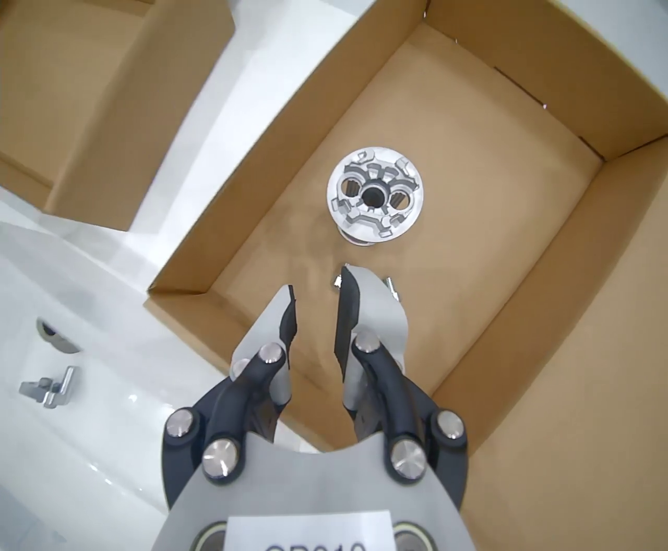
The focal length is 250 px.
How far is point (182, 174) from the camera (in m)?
0.221
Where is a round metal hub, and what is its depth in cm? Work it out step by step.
Location: (374, 188)
Edges: (328, 206), (421, 183)
Size in the image = √((421 - 328)² + (206 - 183)²) = 96 px
Real size ≈ 6.0 cm
Depth = focal length × real size / size in the image = 250 × 6.0 / 96 = 15.6 cm
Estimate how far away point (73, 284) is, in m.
0.223
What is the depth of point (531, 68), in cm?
17.3
